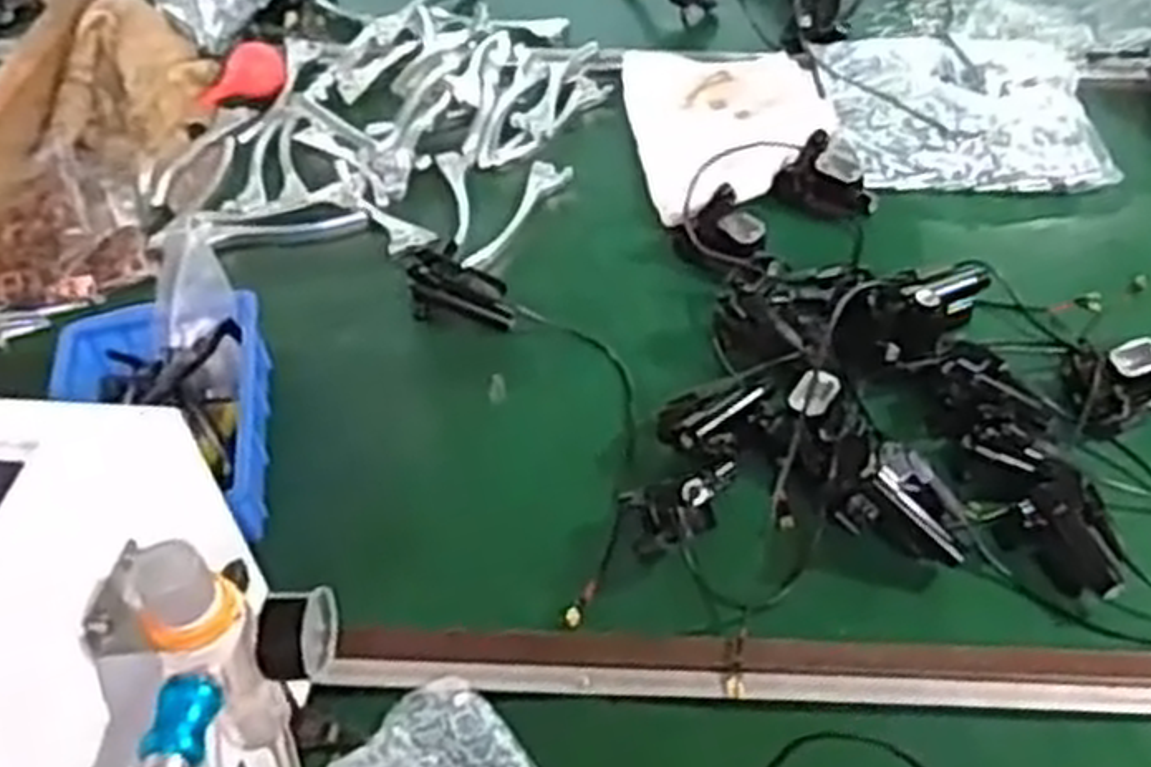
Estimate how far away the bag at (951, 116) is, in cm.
111.6
